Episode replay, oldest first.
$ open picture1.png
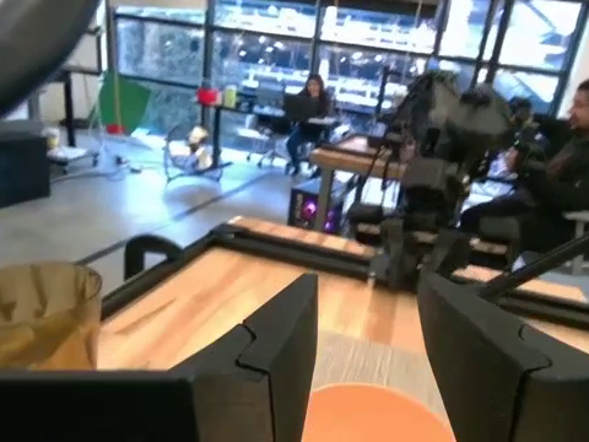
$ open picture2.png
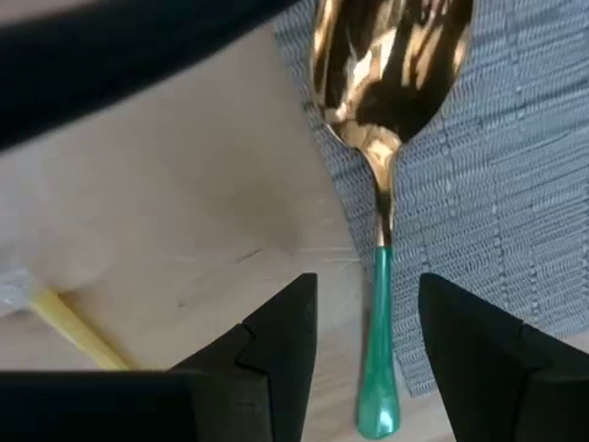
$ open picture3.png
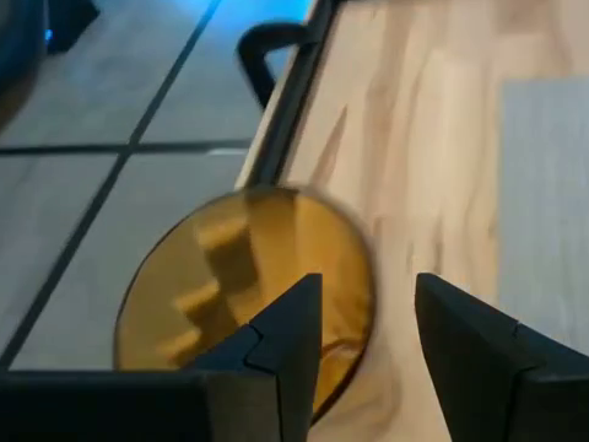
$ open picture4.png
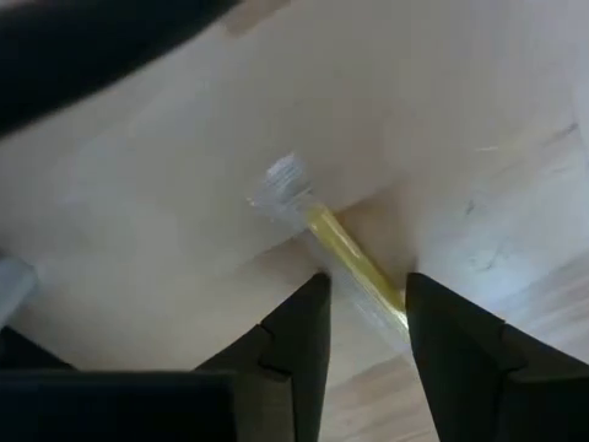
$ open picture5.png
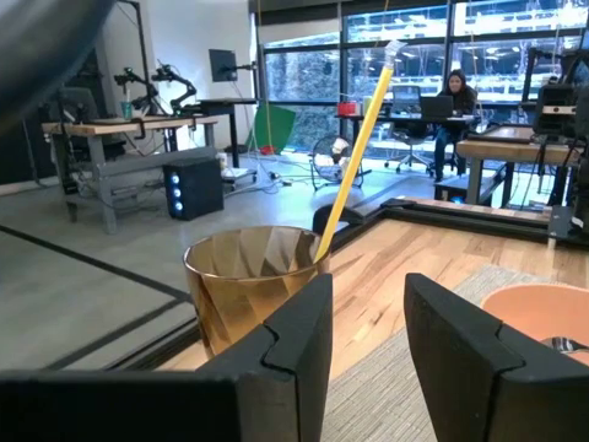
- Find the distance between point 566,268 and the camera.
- Close to 0.55 m.
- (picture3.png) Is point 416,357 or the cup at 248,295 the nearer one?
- I'd say the cup at 248,295.
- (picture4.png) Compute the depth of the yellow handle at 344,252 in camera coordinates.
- The camera is 0.10 m from the yellow handle at 344,252.
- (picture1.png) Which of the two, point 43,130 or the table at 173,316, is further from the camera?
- I think point 43,130.
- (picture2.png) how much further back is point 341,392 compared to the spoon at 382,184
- Approximately 0.04 m.
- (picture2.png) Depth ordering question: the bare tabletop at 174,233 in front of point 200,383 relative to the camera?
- no
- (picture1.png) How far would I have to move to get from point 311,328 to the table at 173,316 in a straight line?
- ~0.50 m
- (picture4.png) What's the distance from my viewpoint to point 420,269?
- About 0.11 m.
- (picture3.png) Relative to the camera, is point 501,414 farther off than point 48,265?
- no
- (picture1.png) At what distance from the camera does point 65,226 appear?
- 2.98 m, roughly.
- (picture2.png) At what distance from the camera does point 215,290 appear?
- Roughly 0.13 m from the viewpoint.
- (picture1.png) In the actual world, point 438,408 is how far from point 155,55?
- ~5.51 m
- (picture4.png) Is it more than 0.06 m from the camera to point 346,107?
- yes
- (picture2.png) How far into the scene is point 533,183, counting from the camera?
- I'd say 0.12 m.
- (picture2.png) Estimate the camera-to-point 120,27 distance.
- The depth is 0.09 m.
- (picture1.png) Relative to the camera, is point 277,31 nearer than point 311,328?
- no
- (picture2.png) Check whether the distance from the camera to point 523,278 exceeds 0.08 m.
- yes
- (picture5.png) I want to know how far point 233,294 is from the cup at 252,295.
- The distance is about 0.01 m.
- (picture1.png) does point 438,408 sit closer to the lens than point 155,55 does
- yes
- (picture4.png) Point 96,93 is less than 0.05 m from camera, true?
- no
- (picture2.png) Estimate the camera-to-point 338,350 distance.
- Approximately 0.14 m.
